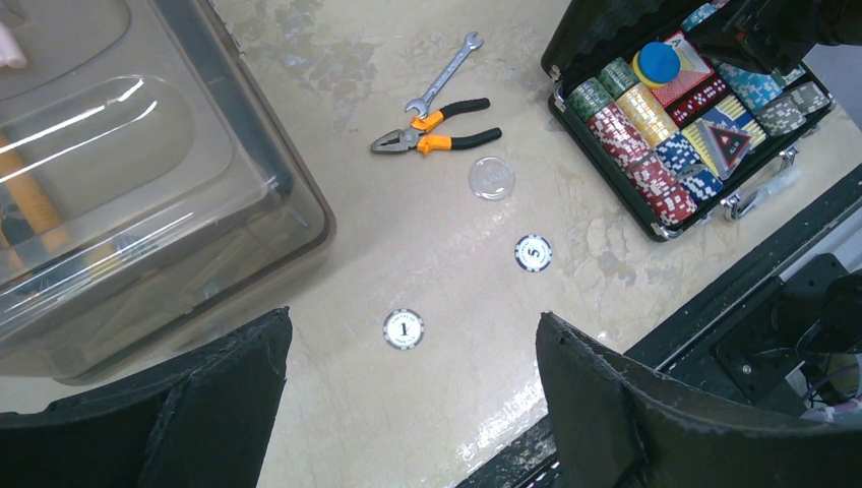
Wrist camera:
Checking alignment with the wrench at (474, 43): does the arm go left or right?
Right
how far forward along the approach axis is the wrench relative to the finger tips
17.1 inches
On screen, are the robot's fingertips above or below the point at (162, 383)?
Above
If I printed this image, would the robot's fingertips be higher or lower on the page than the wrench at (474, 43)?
Lower
